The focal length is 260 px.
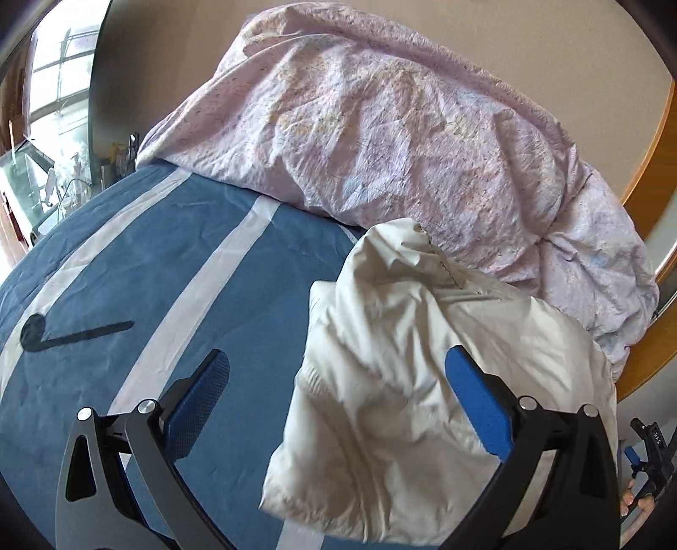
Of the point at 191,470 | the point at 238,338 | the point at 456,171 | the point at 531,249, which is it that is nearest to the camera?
the point at 191,470

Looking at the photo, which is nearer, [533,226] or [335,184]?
[335,184]

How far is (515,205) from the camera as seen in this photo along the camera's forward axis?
0.255 m

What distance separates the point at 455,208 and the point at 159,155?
38.7cm

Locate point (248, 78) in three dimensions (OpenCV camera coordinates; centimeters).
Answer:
(-11.3, -24.9, 24.5)

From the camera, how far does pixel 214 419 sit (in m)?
0.136

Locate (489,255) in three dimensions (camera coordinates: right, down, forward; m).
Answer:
(0.188, -0.024, 0.283)

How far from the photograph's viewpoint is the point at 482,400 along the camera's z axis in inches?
2.97

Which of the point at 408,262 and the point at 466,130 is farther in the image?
the point at 466,130

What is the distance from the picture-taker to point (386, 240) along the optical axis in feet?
0.574

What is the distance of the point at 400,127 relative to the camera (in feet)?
0.799

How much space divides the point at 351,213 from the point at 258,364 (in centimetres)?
18.0

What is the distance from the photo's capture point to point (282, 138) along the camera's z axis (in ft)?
0.810

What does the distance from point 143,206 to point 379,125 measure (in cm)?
27.6

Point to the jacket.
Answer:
(423,381)

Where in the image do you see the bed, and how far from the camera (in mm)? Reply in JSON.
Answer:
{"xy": [148, 275], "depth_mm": 180}

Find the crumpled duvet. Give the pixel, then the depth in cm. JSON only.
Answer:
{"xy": [402, 140], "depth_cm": 24.6}

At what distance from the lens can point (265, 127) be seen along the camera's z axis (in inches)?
9.75

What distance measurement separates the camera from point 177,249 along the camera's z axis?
0.209 m

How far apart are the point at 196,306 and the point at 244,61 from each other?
0.301 meters
